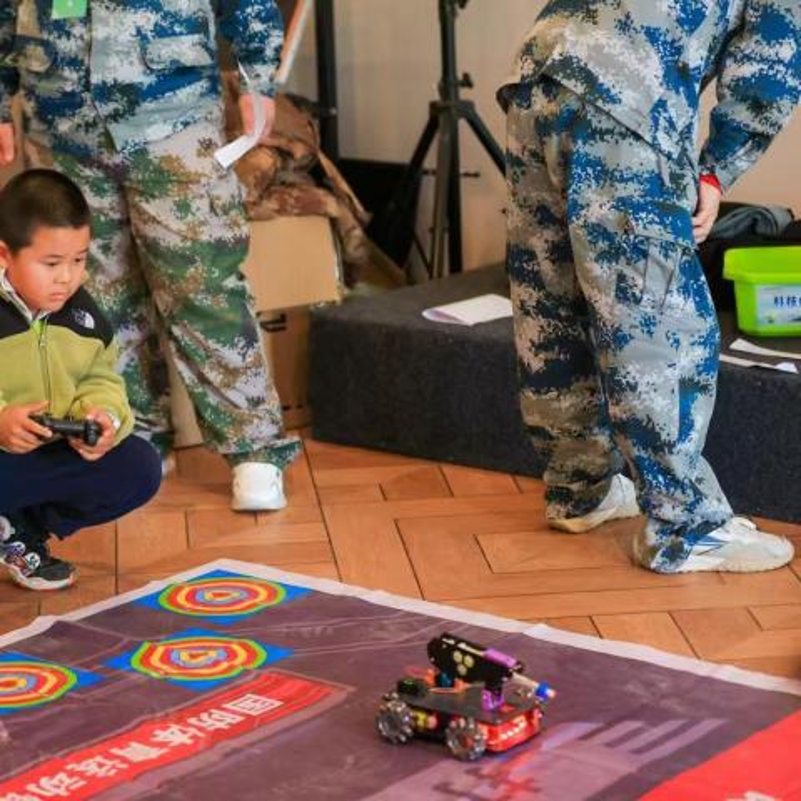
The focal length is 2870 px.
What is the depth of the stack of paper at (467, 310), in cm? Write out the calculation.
Opposite edges: (426, 319), (511, 301)
Physical size ≈ 17.6 cm
Apparent size = sqrt((511 - 426)^2 + (319 - 301)^2) = 87 px
Distance = focal length * physical size / apparent size = 2870 * 17.6 / 87 = 580.6 cm
